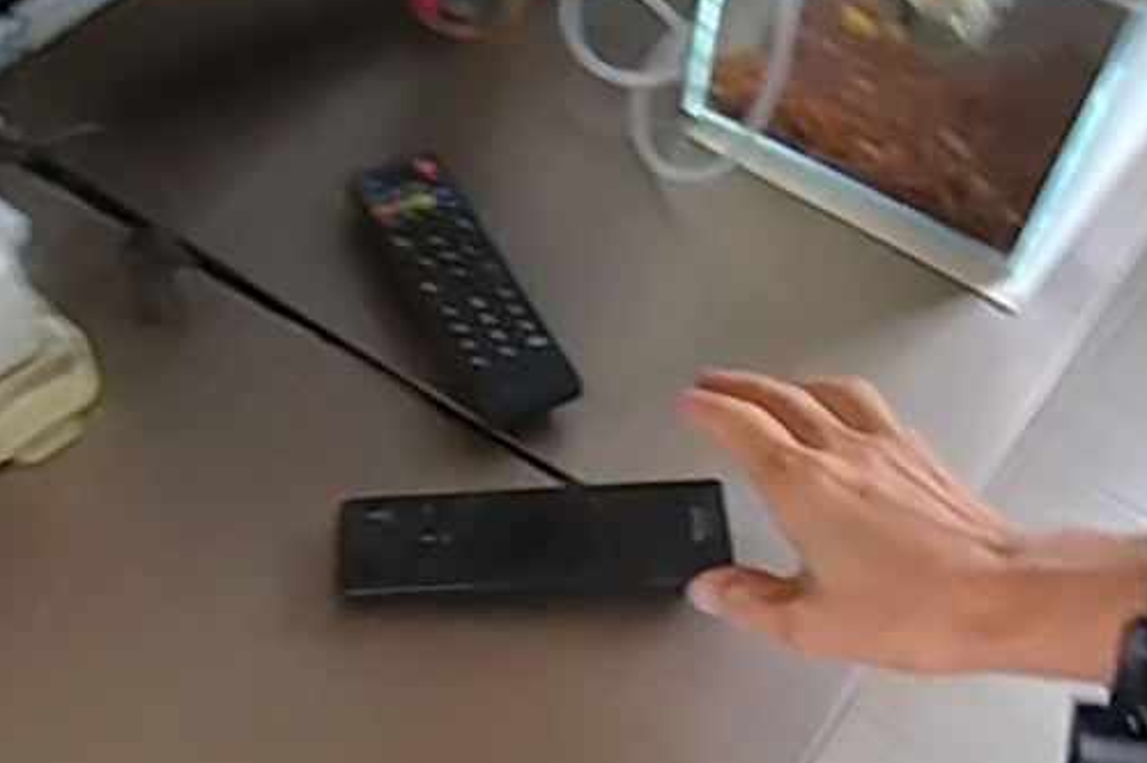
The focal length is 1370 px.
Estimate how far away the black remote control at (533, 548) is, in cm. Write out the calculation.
Edges: (334, 553), (730, 535)
Real size across the view ≈ 15.3 cm
Size in pixels = √((730 - 334)² + (553 - 535)²) = 396 px
Distance from the camera = focal length · real size / size in pixels = 1370 · 15.3 / 396 = 52.9 cm
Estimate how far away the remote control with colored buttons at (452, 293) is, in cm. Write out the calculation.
Edges: (377, 165), (540, 424)
Real size across the view ≈ 13.2 cm
Size in pixels = √((540 - 377)² + (424 - 165)²) = 306 px
Distance from the camera = focal length · real size / size in pixels = 1370 · 13.2 / 306 = 59.1 cm
